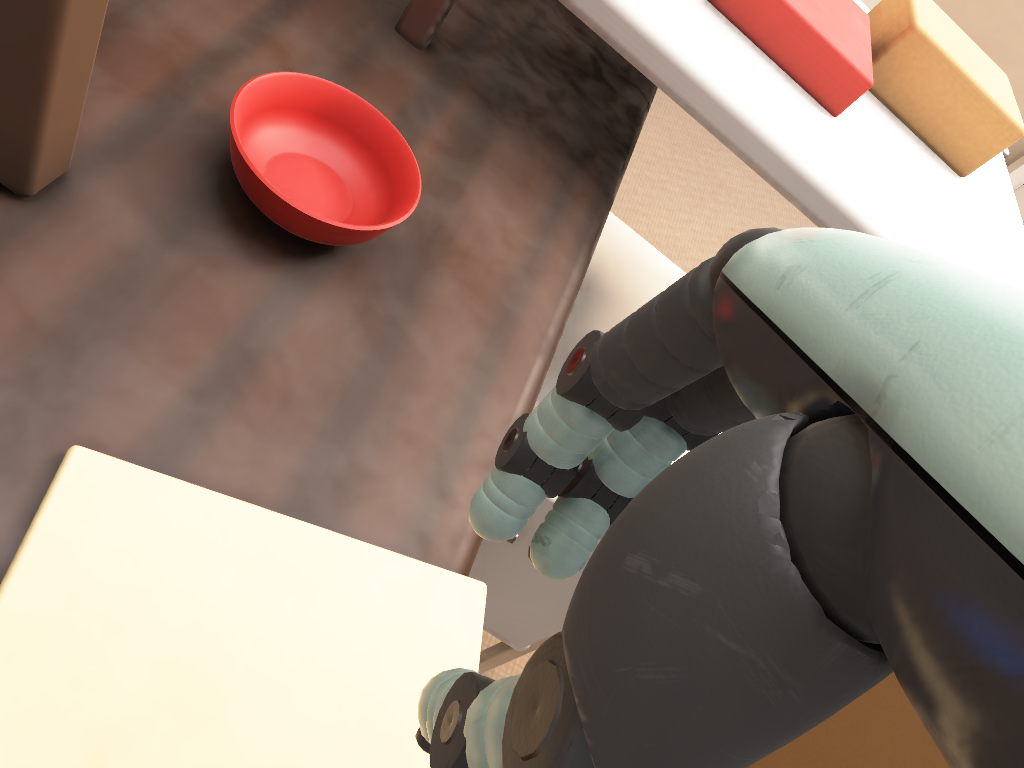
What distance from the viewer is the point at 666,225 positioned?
7.169 ft

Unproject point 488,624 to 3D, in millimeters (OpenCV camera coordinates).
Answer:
(-31, 313, 1034)

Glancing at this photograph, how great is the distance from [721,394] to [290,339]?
264mm

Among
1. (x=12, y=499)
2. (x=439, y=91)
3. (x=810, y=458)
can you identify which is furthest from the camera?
(x=439, y=91)

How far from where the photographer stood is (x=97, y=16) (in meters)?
0.28

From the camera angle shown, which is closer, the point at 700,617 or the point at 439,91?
the point at 700,617

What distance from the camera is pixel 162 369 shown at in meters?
0.33

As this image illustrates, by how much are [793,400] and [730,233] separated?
2.41m

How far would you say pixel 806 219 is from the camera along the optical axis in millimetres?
2735

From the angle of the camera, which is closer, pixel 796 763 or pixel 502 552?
pixel 502 552

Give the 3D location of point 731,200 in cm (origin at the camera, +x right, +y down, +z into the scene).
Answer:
(68.7, -57.4, 248.5)

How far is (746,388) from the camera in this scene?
10.2 cm

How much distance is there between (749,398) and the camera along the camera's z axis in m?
0.10

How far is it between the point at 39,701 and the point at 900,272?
0.27 m

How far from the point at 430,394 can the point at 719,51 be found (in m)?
0.31

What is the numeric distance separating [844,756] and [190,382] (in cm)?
103.7

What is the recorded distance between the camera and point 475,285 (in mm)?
464

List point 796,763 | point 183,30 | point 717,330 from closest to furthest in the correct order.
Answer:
point 717,330, point 183,30, point 796,763

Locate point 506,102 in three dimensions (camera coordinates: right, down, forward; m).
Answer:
(-0.004, -0.205, 0.579)

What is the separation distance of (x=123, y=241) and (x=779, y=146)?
394mm

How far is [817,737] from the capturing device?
110.0cm

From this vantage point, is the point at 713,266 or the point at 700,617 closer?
the point at 700,617

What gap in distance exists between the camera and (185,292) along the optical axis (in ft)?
1.17
